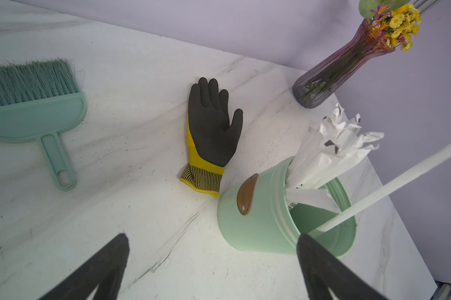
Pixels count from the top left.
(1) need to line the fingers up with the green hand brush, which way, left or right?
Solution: left
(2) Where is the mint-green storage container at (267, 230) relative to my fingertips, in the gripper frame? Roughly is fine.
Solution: right: 6 centimeters, down: 7 centimeters, forward: 7 centimeters
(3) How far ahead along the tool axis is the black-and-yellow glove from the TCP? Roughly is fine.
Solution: 24 centimeters
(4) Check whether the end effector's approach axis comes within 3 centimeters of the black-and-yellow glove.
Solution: no
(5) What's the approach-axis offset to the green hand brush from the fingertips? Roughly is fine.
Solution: 17 centimeters
